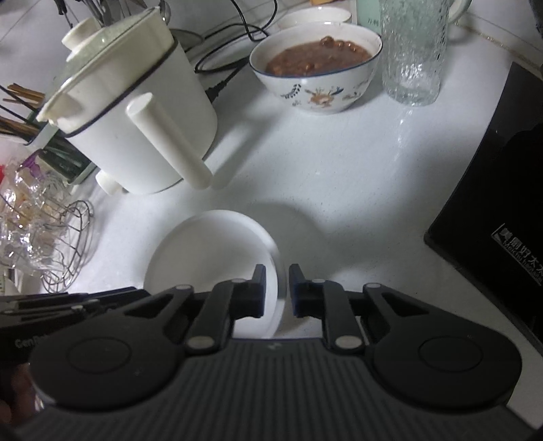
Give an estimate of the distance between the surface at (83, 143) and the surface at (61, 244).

approximately 0.247 meters

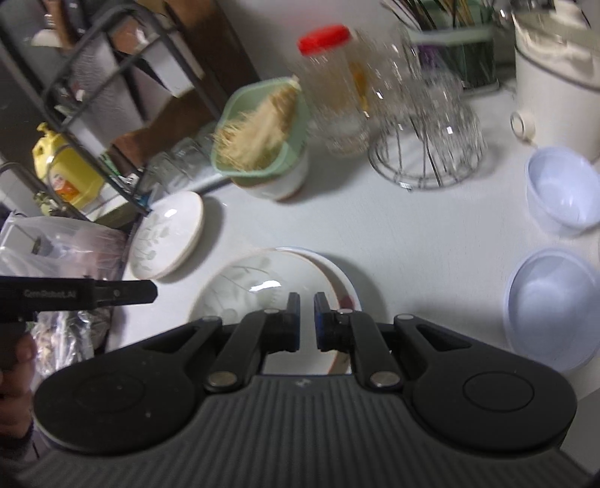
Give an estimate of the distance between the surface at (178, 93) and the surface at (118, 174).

approximately 0.358 meters

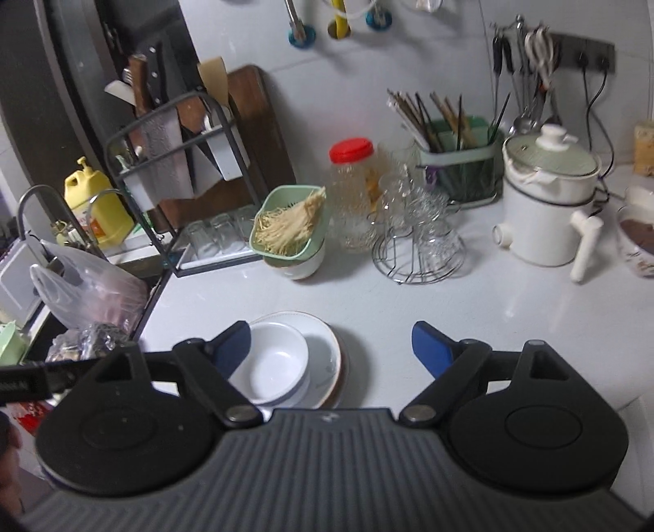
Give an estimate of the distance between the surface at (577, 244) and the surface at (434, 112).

approximately 0.386 meters

